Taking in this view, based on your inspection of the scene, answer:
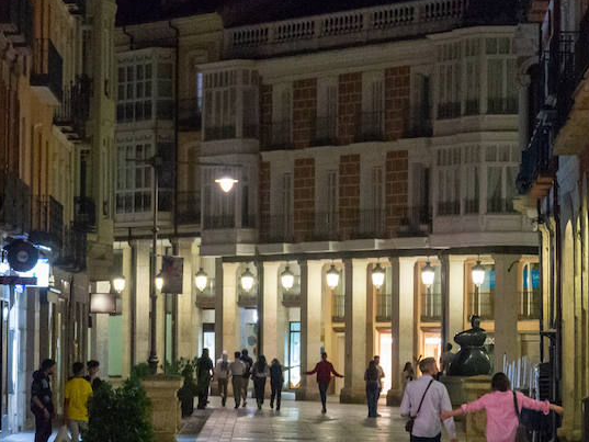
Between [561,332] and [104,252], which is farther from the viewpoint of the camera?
[104,252]

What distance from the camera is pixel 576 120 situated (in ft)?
108

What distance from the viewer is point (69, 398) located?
31.9m

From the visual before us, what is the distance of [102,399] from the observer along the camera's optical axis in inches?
1079

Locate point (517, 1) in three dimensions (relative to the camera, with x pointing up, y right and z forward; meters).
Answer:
(6.97, 7.07, 73.08)

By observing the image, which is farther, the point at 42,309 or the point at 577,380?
the point at 42,309

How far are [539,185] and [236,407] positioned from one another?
61.8 ft

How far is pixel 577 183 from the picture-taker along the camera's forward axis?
39.9m

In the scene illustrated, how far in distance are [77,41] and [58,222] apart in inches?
256

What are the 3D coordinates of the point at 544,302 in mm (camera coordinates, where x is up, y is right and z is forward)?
(-1756, 5411, 49823)

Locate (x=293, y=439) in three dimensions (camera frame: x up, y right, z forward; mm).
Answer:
(-4270, -22, 44968)

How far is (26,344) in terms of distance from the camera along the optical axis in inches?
1875

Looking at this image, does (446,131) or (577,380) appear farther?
(446,131)

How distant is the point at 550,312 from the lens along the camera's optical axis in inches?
1885

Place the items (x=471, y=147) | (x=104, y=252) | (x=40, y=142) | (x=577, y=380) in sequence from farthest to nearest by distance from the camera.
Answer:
(x=471, y=147) > (x=104, y=252) > (x=40, y=142) > (x=577, y=380)

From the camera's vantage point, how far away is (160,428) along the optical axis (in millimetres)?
32397

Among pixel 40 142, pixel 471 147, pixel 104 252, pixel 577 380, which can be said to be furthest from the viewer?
pixel 471 147

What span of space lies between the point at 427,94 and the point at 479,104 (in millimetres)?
3291

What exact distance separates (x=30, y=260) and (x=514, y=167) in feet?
123

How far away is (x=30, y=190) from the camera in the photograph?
45.2 meters

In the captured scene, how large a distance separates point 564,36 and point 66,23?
58.0 feet

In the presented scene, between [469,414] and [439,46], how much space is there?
46.0 metres

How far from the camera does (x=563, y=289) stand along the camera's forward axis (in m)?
43.5
